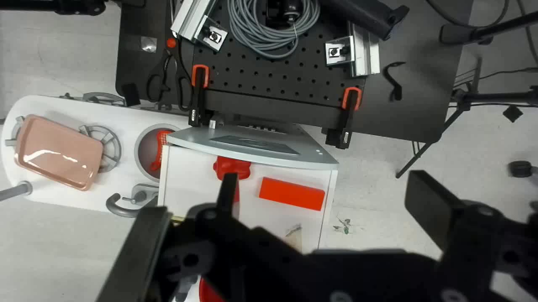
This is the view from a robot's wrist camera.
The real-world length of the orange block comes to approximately 9.2 centimetres.
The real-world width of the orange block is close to 3.1 centimetres.
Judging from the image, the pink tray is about 22.1 centimetres long.
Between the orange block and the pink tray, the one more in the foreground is the orange block.
